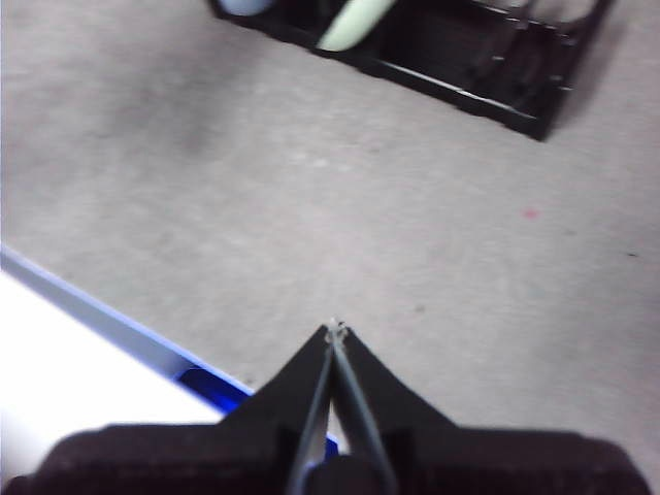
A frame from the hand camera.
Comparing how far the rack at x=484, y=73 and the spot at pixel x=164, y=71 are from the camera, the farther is the spot at pixel x=164, y=71.
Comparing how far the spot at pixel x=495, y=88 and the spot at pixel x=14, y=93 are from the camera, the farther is the spot at pixel x=14, y=93.
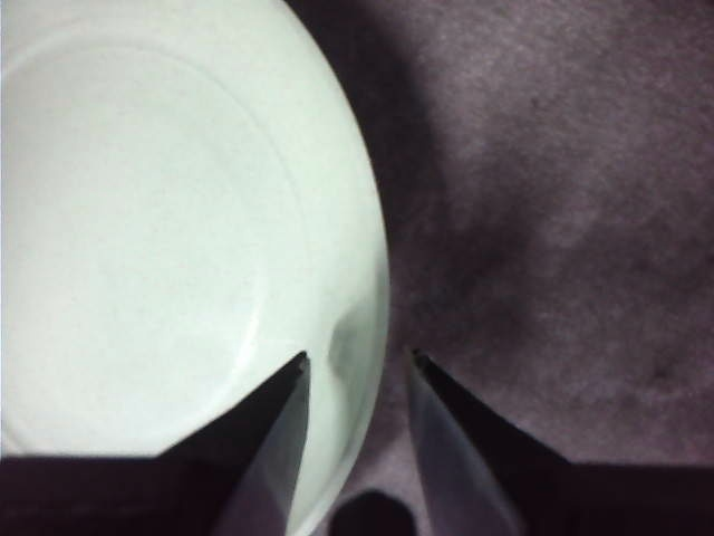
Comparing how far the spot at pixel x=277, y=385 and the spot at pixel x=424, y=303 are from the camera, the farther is the spot at pixel x=424, y=303.
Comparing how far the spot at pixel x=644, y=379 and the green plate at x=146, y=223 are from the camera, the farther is the green plate at x=146, y=223.
